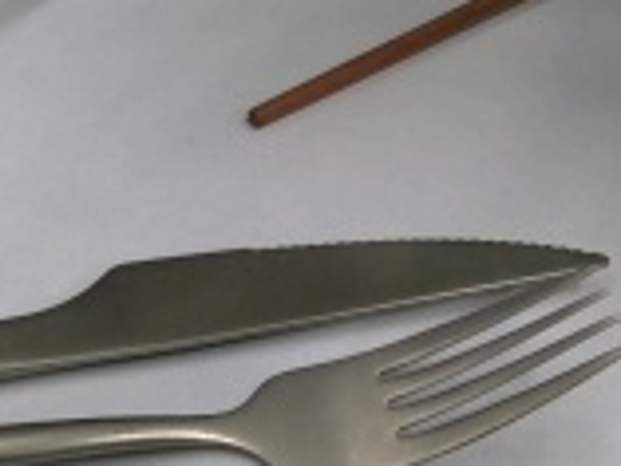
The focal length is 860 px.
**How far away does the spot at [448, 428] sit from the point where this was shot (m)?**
0.150 m

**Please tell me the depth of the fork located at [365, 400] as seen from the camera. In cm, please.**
14.9 cm

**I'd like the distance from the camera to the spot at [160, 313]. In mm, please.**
153 mm

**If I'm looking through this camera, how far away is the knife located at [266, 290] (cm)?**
16.0 cm

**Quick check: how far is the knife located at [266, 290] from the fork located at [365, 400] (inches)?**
1.1 in

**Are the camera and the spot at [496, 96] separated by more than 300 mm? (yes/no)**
no

